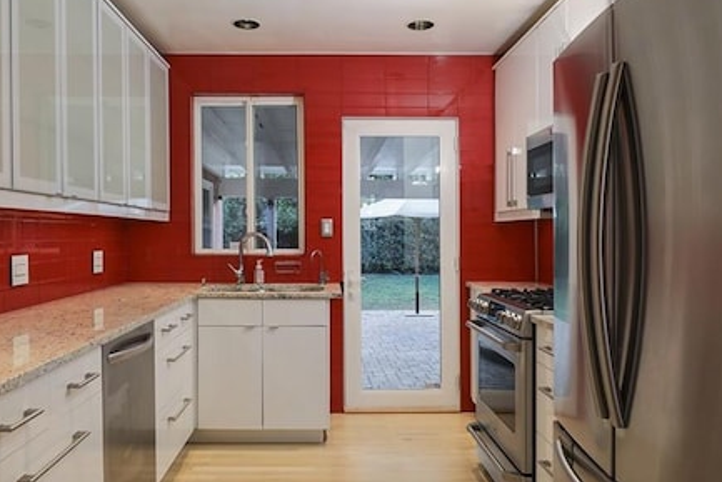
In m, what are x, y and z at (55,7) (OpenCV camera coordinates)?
(-1.22, -0.93, 2.17)

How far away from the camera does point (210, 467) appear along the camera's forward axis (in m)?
3.00

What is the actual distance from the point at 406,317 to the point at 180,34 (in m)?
2.41

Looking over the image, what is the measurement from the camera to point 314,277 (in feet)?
13.0

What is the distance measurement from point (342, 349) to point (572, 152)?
8.97ft

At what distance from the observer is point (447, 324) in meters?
4.02

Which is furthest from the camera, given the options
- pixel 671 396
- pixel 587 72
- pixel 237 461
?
pixel 237 461

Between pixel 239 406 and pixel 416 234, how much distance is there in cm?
170

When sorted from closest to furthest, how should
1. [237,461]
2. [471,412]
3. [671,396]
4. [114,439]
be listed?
[671,396] → [114,439] → [237,461] → [471,412]

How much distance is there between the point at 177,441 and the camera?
111 inches

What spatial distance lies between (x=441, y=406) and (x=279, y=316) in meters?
1.44

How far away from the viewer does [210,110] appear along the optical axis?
4.00m

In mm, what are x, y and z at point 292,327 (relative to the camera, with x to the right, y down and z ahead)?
(-414, 521, 3333)

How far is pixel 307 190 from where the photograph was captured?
3.94m

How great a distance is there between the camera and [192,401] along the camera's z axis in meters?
3.18

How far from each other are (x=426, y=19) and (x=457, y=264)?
1640 millimetres

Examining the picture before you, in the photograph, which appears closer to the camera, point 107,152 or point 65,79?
point 65,79

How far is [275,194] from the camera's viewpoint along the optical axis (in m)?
4.03

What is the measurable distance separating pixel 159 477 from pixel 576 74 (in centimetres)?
236

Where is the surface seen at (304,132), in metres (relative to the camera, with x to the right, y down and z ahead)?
(-0.41, -0.76, 3.95)

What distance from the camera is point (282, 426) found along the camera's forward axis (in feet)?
10.9

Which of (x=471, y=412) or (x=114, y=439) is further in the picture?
(x=471, y=412)

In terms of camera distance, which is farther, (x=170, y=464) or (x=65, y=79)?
(x=170, y=464)
